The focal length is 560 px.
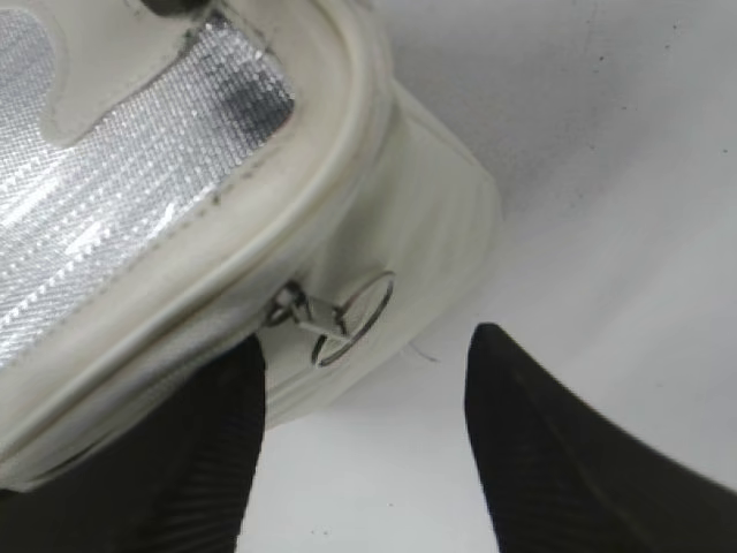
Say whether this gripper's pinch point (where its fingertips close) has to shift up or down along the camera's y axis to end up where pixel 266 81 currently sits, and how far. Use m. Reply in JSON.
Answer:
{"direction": "up", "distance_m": 0.056}

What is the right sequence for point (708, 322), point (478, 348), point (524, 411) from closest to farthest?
1. point (524, 411)
2. point (478, 348)
3. point (708, 322)

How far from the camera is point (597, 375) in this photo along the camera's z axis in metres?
0.194

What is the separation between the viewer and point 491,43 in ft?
0.732

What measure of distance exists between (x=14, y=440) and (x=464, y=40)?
0.658 feet

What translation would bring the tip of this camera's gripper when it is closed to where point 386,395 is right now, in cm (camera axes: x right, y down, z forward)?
(0.7, 2.7, 9.3)

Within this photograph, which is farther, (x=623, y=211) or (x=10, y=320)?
(x=623, y=211)

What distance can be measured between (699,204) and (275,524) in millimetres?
192

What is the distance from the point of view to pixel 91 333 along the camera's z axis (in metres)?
0.095

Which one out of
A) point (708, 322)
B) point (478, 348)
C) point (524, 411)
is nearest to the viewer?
point (524, 411)

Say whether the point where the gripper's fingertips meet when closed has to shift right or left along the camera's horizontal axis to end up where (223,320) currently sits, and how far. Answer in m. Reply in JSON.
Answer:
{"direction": "left", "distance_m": 0.024}

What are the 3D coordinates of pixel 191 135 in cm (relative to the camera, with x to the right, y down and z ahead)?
(-3.2, -2.1, 10.1)

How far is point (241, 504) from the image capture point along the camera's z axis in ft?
0.341

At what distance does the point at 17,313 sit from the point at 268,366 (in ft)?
0.158

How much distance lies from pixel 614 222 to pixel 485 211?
4.5 centimetres

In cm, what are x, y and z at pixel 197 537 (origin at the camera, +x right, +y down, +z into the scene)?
(-2.4, 3.9, 7.9)

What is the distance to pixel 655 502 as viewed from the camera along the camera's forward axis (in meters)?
0.062

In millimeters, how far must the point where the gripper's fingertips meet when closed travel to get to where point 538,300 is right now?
103

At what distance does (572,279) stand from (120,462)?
0.166 m

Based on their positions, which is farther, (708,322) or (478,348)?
(708,322)

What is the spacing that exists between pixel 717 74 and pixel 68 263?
20.9 cm

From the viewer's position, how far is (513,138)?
21.4 centimetres

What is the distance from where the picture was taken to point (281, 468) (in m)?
0.221

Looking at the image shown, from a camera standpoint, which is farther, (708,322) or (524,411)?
(708,322)

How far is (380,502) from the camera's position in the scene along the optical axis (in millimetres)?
208

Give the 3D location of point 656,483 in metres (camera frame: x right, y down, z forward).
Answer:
(0.033, 0.027, 0.066)

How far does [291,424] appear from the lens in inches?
8.74
